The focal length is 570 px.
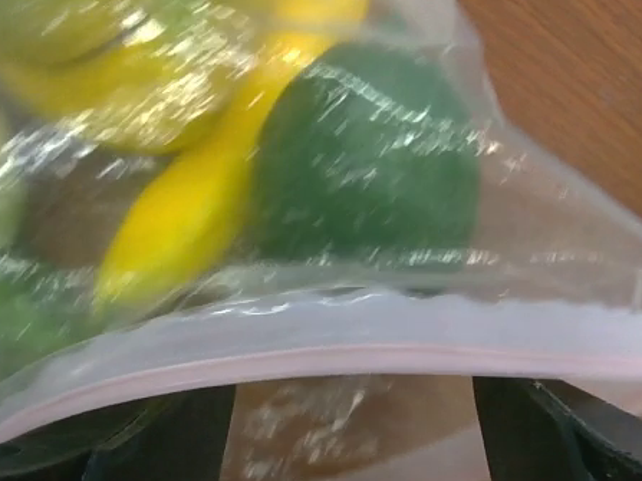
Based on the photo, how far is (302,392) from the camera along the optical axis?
0.20m

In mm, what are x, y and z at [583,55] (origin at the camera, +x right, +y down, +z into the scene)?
(113, -80, 241)

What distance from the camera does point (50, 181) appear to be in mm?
176

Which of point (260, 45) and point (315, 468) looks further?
point (315, 468)

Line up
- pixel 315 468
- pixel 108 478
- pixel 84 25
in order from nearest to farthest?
pixel 108 478, pixel 84 25, pixel 315 468

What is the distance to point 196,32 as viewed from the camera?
16.7cm

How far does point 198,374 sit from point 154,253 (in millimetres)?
50

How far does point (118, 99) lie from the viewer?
0.549ft

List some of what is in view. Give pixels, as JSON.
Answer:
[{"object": "banana", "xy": [188, 200]}, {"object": "pinkish zip strip", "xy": [346, 351]}]

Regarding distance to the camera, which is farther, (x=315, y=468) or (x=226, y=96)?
(x=315, y=468)

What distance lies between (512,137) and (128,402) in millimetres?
184

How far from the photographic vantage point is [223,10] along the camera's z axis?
0.556 ft

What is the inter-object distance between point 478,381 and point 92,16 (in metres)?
0.14

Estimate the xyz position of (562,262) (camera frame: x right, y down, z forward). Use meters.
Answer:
(0.091, 0.008, 0.208)

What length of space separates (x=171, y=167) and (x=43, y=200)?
0.04 m

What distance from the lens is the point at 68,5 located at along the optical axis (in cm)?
16.6

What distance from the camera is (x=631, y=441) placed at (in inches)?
2.87

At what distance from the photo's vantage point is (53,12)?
0.547 ft
